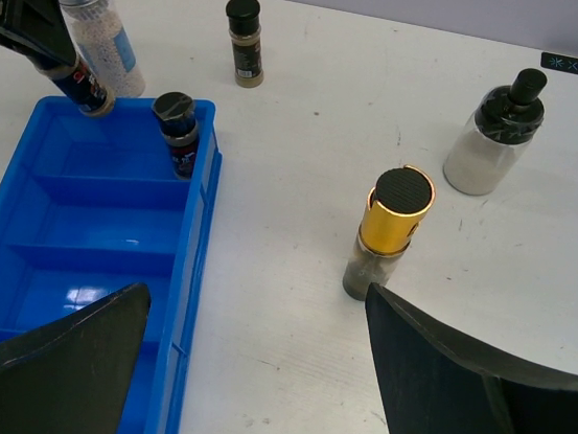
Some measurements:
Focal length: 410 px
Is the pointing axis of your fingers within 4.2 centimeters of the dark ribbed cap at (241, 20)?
Nope
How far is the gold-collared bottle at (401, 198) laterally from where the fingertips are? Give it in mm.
I'd say 92 millimeters right.
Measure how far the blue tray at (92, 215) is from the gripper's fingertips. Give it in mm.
approx 383 millimeters
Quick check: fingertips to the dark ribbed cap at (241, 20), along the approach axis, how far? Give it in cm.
Still 43 centimeters.
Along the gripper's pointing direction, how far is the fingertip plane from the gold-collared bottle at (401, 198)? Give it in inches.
Close to 5 inches.
